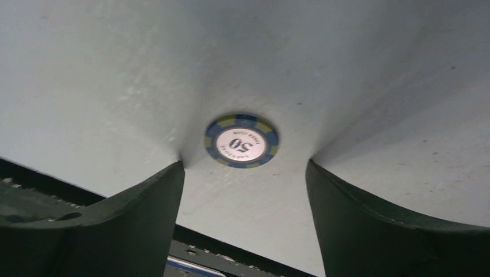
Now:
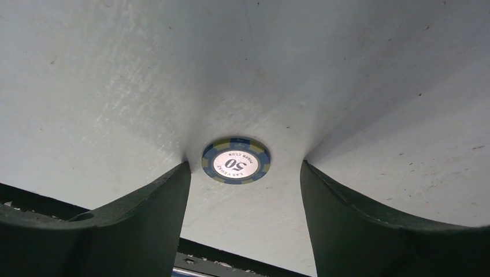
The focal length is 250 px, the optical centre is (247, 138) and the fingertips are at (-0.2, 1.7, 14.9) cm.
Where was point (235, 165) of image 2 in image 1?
[240, 145]
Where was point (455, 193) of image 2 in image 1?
[484, 190]
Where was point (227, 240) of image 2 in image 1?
[230, 231]
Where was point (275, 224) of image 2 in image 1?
[281, 216]
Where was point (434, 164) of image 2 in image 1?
[461, 155]
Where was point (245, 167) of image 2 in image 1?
[251, 149]
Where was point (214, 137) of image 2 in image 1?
[218, 112]
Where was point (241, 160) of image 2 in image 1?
[247, 139]
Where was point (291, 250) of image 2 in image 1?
[298, 246]
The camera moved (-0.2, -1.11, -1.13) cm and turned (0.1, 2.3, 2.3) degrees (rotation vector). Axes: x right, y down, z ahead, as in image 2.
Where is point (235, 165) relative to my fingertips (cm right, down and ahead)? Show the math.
Match in image 1: (240, 145)
Lens distortion: small
Without the rotation = (240, 145) rotated by (-0.1, -2.3, -2.3) degrees = (230, 146)
Parallax in y = 146 - 165 = -19 px
Pixels from centre = 146 - 138 = 8 px
Depth = (focal length * move down - pixels from centre * move ahead) / parallax = (250 * (-1.11) - 8 * (-1.13)) / (-19) = (-277.5 - (-9.04)) / (-19) = -268.46 / (-19) = 14.1 cm
Right of the camera = (x - centre x) * depth / focal length = (235 - 247) * 14.1 / 250 = -0.7 cm
Down from the camera = (y - centre y) * depth / focal length = (165 - 138) * 14.1 / 250 = 1.5 cm
Offset = (right, down, depth) - fingertips = (-0.7, 1.5, 14.1) - (-0.2, 1.7, 14.9) = (-0.5, -0.2, -0.8) cm
If I closed now, would that point be between the fingertips? yes
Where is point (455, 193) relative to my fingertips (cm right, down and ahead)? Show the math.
Match in image 1: (484, 190)
Lens distortion: small, but the parallax is too slight for a reliable depth
Estimated depth ≈ 17.6 cm
Right of the camera ≈ 14.9 cm
Down from the camera ≈ 3.9 cm
Offset = (right, down, depth) - fingertips = (14.9, 3.9, 17.6) - (-0.2, 1.7, 14.9) = (15.1, 2.2, 2.7) cm
If I closed now, would that point be between the fingertips? no
